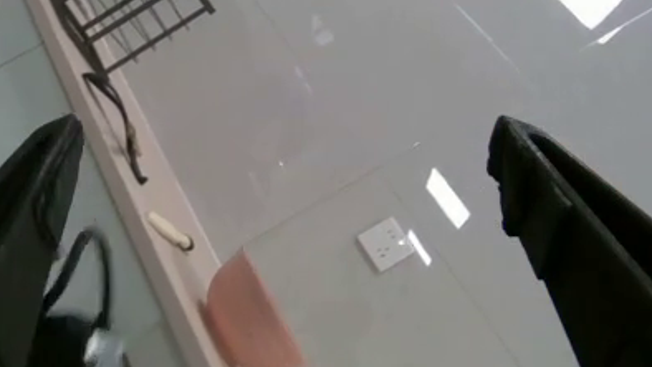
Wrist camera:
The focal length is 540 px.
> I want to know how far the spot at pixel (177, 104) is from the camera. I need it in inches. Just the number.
51.2
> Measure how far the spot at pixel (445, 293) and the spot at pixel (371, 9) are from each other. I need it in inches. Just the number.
28.0
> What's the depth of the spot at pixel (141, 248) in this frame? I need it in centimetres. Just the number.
51.5
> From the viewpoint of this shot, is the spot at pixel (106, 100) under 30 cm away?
no
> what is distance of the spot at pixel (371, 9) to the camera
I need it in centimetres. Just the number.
135.8
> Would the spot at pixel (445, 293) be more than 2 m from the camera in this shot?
no
